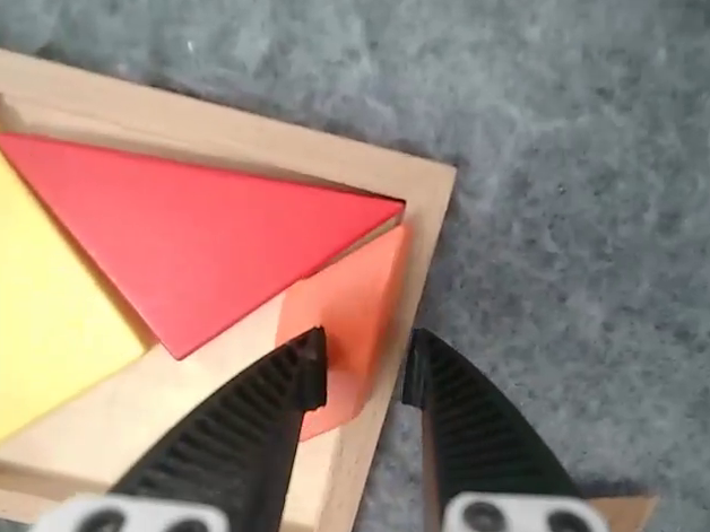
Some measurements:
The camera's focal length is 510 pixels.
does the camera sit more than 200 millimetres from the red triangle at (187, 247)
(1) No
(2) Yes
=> 1
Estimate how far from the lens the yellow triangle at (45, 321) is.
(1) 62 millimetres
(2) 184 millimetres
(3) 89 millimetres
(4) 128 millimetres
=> 4
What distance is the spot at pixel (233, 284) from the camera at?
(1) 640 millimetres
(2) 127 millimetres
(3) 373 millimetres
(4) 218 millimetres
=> 2
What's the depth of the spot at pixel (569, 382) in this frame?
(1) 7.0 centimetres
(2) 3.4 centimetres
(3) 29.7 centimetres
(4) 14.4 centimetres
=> 4
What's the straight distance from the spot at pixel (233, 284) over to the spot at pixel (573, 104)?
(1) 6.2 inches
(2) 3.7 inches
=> 2
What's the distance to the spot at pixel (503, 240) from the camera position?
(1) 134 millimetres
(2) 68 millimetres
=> 1
